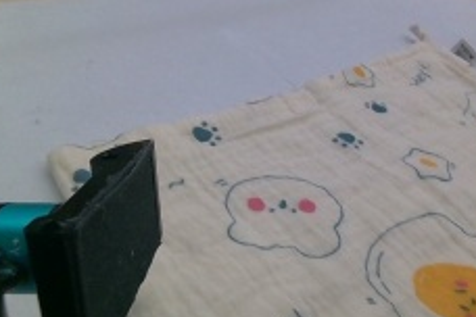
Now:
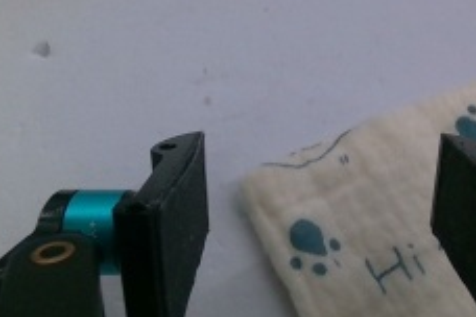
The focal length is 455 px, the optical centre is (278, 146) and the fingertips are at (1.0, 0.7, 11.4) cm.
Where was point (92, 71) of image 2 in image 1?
out of view
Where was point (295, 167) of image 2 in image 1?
[86, 148]
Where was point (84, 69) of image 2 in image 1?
out of view
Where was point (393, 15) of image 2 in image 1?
[168, 79]
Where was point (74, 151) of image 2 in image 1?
out of view
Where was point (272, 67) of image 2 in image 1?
[83, 104]
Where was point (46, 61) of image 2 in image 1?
out of view
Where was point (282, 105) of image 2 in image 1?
[85, 120]
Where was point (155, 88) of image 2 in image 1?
[2, 116]
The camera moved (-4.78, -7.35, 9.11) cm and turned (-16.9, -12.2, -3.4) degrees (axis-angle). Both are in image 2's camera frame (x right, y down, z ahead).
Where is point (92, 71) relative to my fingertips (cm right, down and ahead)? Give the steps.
Match in image 1: out of view, so can't triangulate
Depth ~ 14.7 cm
Right of the camera = (x - centre x) * depth / focal length = (92 - 278) * 14.7 / 455 = -6.0 cm
Down from the camera = (y - centre y) * depth / focal length = (71 - 146) * 14.7 / 455 = -2.4 cm
Offset = (right, down, depth) - fingertips = (-6.0, -2.4, 14.7) - (1.0, 0.7, 11.4) = (-7.0, -3.1, 3.3) cm
Between the fingers? no
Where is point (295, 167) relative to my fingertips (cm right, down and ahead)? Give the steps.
Match in image 1: (86, 148)
Lens distortion: small
With the camera's turn undone = (86, 148) rotated by (16.9, 12.2, 3.4) degrees = (191, 5)
Disparity in y = 5 - 167 = -162 px
Pixels from centre = 5 - 146 = -141 px
Depth = (focal length * move down - pixels from centre * move ahead) / disparity = (455 * (-7.35) - (-141) * 9.11) / (-162) = (-3344.25 - (-1284.51)) / (-162) = -2059.74 / (-162) = 12.7 cm
Right of the camera = (x - centre x) * depth / focal length = (295 - 278) * 12.7 / 455 = 0.5 cm
Down from the camera = (y - centre y) * depth / focal length = (167 - 146) * 12.7 / 455 = 0.6 cm
Offset = (right, down, depth) - fingertips = (0.5, 0.6, 12.7) - (1.0, 0.7, 11.4) = (-0.5, -0.1, 1.3) cm
Between the fingers? maybe
